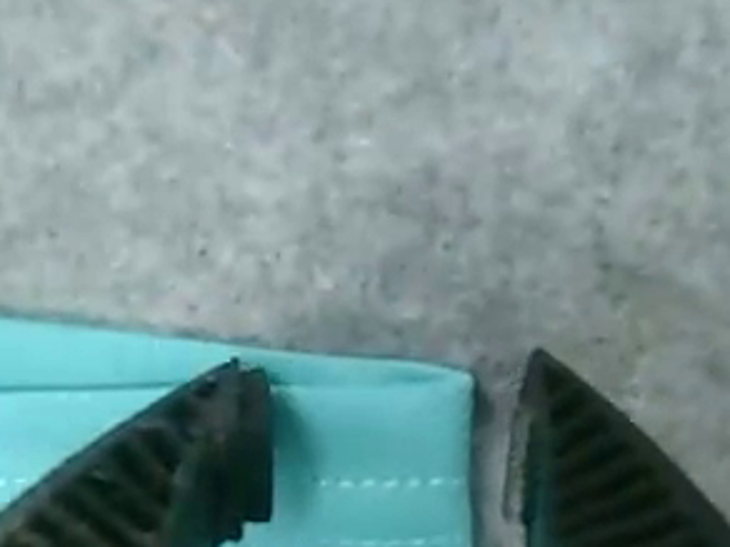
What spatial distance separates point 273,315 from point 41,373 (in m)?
0.026

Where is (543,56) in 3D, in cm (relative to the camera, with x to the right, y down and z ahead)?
(1.8, -2.2, 11.6)

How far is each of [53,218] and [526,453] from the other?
0.056m

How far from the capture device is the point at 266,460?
11.8 cm

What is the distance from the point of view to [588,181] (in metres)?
0.119

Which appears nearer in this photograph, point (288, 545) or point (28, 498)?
point (28, 498)

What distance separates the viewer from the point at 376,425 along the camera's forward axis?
12.3 centimetres

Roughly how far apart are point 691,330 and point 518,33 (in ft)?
0.121

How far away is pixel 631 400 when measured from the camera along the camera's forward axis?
4.93 inches

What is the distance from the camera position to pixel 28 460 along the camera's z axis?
124mm

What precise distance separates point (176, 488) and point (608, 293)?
1.96 inches

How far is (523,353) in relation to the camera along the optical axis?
0.407ft

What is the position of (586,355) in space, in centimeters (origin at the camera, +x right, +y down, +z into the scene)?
(2.4, 0.9, 12.4)

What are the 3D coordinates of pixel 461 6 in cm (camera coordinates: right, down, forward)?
(1.0, -2.7, 11.6)

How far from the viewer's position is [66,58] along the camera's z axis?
0.118 metres

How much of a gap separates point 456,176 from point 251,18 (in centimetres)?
2.7

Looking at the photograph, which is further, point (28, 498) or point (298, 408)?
point (298, 408)

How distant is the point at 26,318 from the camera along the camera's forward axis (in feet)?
0.412

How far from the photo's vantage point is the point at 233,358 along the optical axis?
0.124m

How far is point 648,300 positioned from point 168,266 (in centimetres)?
5.2

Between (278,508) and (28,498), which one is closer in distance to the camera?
(28,498)
